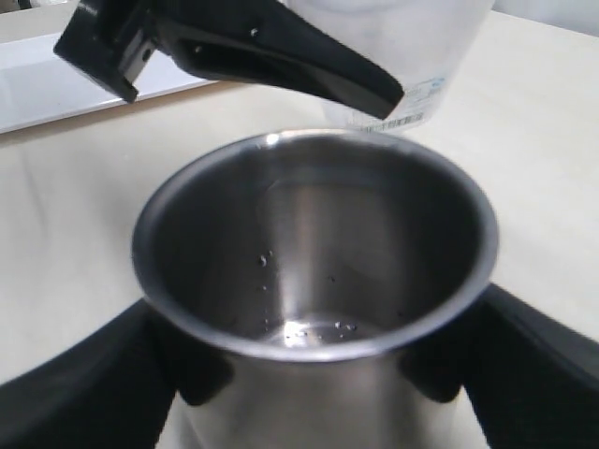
> distance the cup @ (x=314, y=282) and the spot at pixel (x=372, y=162)
50 mm
> Let me know the depth of the cup @ (x=314, y=282).
151 mm
> Quick one: depth of the spot at pixel (x=538, y=98)?
321 mm
> what is distance of the spot at pixel (x=38, y=18) to the camera
550 mm
